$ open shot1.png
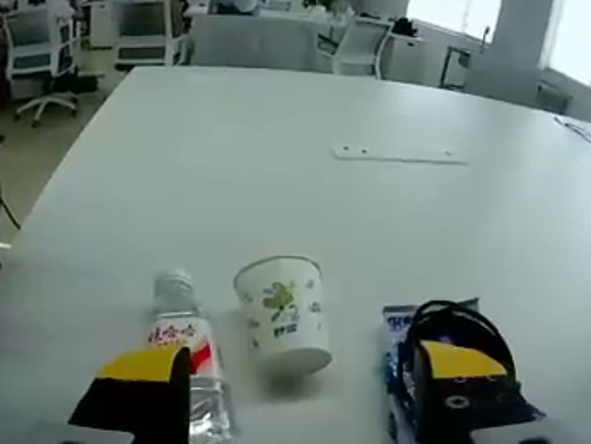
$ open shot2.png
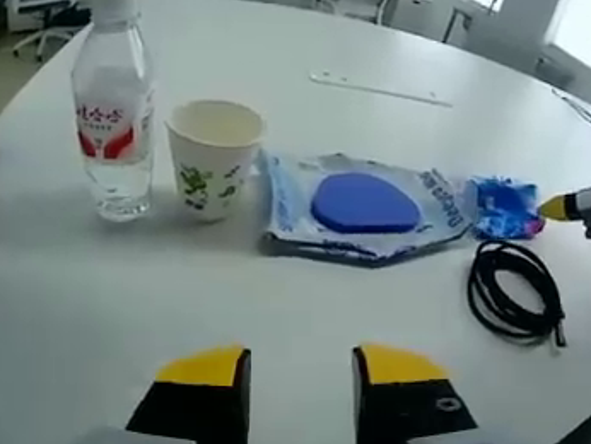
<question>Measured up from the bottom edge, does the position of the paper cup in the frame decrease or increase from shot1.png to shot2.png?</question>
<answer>increase</answer>
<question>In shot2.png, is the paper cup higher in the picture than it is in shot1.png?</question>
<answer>yes</answer>
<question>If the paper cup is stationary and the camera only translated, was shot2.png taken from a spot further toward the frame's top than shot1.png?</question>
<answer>no</answer>
